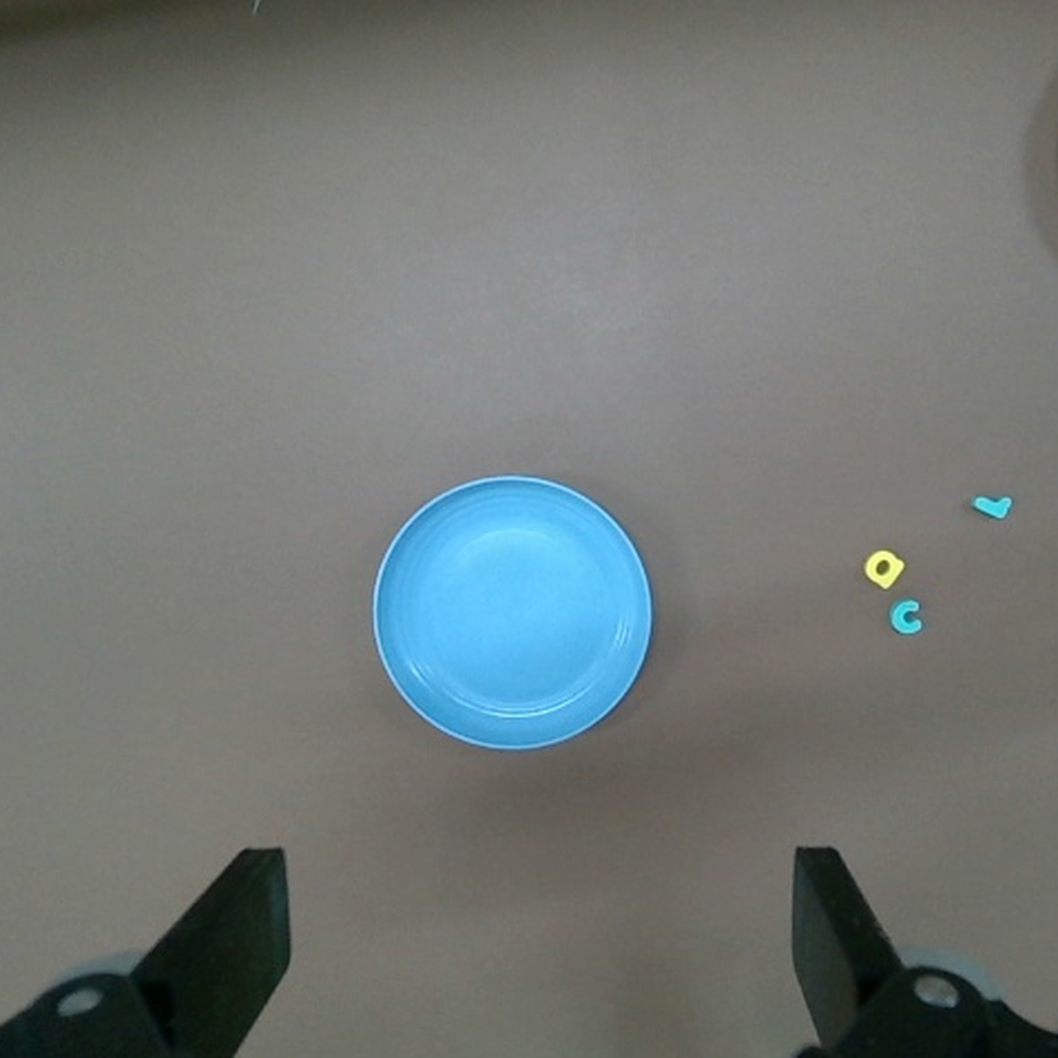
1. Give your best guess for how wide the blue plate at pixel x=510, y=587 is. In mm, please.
Close to 197 mm.
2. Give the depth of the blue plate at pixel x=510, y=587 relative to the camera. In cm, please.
That's 62.8 cm.
